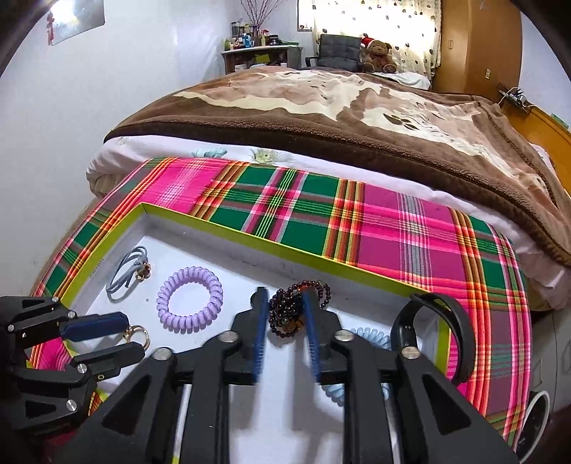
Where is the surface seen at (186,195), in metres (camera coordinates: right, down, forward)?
(-0.114, -0.051, 0.234)

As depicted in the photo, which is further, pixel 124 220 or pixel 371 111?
pixel 371 111

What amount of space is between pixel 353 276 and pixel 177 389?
11.5 cm

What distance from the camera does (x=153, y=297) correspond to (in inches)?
5.98

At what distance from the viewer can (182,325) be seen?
13.3cm

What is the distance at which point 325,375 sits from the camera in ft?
0.21

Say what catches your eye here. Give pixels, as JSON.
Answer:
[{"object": "purple spiral hair tie", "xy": [190, 298]}, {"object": "dark bead bracelet", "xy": [286, 314]}, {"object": "gold ring", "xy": [138, 334]}, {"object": "black band", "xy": [453, 332]}, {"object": "pale blue spiral tie", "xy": [371, 337]}, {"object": "grey hair tie", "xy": [129, 271]}]

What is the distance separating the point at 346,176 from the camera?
1.082 feet

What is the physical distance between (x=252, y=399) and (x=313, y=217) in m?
0.16

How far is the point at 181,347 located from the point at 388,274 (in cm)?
16.7

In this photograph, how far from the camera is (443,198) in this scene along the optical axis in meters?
0.29

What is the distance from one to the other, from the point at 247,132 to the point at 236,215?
0.25m

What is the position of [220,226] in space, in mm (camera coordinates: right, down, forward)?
(-47, -10, 157)

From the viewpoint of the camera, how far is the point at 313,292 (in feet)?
0.39

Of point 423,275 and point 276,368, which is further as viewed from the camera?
point 423,275

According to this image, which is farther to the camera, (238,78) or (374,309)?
(238,78)

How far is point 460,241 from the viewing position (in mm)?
174

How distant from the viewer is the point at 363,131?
424 mm
